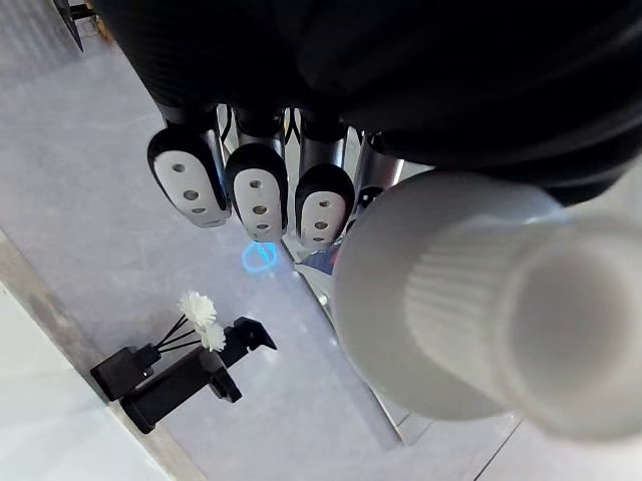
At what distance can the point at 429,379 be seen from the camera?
7.2cm

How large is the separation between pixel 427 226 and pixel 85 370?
42.4 centimetres

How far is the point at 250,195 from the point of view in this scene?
10.2 cm

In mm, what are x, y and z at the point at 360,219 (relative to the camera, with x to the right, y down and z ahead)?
(9, -8, 81)

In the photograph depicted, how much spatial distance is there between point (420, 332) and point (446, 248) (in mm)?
20

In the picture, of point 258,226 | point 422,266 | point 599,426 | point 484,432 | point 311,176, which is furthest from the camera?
point 484,432

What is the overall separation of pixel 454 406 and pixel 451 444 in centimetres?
71.6

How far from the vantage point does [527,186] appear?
0.210 ft

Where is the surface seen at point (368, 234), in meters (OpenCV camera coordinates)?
(0.010, -0.004, 0.079)

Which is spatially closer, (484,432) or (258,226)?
(258,226)

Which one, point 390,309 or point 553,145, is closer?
point 553,145

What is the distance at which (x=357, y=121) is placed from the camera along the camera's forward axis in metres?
0.066

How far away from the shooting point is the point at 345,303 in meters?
0.084

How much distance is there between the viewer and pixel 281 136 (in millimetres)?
105

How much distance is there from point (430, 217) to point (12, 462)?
34.1 centimetres

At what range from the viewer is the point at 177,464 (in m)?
0.382

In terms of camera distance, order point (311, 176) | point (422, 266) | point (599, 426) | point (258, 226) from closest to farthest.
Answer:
point (599, 426) → point (422, 266) → point (311, 176) → point (258, 226)

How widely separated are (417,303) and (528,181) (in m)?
0.033

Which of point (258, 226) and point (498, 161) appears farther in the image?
point (258, 226)

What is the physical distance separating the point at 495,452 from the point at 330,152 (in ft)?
2.907

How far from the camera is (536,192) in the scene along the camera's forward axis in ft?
0.206

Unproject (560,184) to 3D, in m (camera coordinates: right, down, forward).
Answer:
(0.045, -0.013, 0.058)

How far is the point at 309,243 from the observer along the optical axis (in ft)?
0.407
